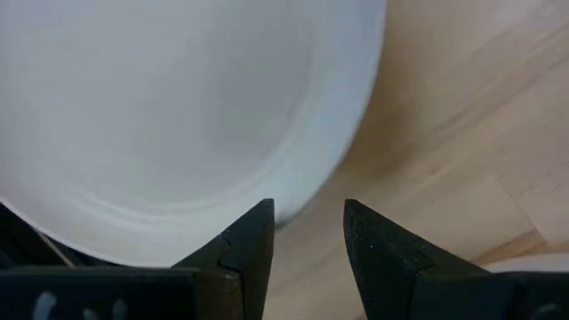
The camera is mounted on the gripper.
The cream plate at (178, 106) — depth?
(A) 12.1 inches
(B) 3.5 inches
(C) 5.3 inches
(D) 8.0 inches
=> C
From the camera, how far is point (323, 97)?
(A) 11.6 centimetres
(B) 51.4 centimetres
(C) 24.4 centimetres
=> A
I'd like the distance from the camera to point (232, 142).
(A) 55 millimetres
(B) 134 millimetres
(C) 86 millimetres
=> B
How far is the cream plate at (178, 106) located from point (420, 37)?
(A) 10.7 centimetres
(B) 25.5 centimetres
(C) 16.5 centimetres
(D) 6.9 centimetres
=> A
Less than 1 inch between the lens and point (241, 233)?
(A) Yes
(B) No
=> B
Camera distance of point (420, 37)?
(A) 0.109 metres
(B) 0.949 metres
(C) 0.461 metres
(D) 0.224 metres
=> A
